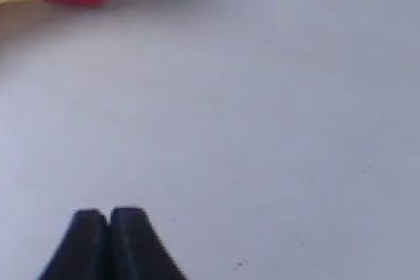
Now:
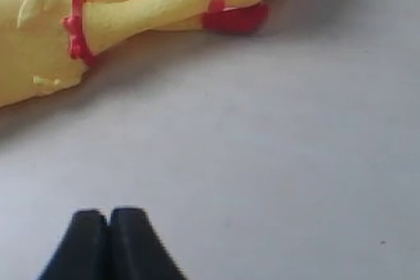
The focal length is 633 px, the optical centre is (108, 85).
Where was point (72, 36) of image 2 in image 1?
out of view
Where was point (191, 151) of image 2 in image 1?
[36, 158]
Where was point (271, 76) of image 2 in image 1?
[121, 61]
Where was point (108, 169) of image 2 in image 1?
out of view
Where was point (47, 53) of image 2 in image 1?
out of view
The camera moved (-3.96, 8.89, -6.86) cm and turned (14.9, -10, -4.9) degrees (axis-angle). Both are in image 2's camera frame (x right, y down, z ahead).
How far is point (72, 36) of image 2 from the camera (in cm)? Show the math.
Match in image 1: out of view, so can't triangulate
Depth by eye ≈ 43.3 cm
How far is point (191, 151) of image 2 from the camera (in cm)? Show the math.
Match in image 1: (36, 158)
Lens distortion: small
Without the rotation = (36, 158) rotated by (-14.9, 10, 4.9) degrees = (133, 331)
Parallax in y = 331 - 151 = 180 px
Pixels from centre = 331 - 85 = 246 px
Depth = (focal length × move down - pixels from centre × move ahead) / parallax = (633 × 8.89 - 246 × (-6.86)) / 180 = (5627.37 - (-1687.56)) / 180 = 7314.93 / 180 = 40.6 cm
